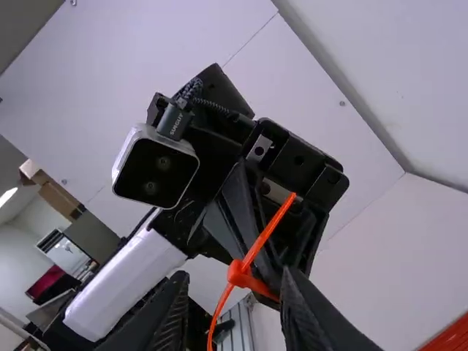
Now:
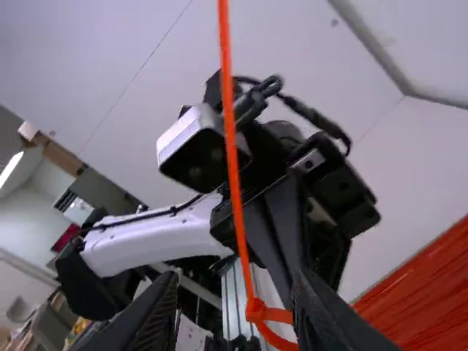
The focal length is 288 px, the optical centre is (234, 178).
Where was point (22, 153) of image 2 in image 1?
[15, 189]
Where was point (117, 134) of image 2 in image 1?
hidden
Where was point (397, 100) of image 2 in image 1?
[398, 176]
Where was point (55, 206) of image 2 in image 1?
[39, 246]
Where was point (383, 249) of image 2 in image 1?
[393, 331]
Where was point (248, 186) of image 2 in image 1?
hidden
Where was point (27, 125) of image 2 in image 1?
[29, 163]
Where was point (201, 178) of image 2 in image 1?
moved
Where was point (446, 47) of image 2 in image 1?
[445, 137]
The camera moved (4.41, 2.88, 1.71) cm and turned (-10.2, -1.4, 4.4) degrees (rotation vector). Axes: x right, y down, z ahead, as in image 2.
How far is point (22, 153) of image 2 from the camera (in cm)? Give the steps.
Same point in image 1: (15, 189)
Lens distortion: small
Corrected for the turn = (15, 189) rotated by (10.2, 1.4, -4.4) degrees = (25, 154)
Shift in x = 25 - 22 = 3 px, too small to triangulate
Depth ~ 394.9 cm
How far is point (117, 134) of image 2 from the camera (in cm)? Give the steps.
Same point in image 1: hidden, so can't triangulate
Depth ~ 82.1 cm
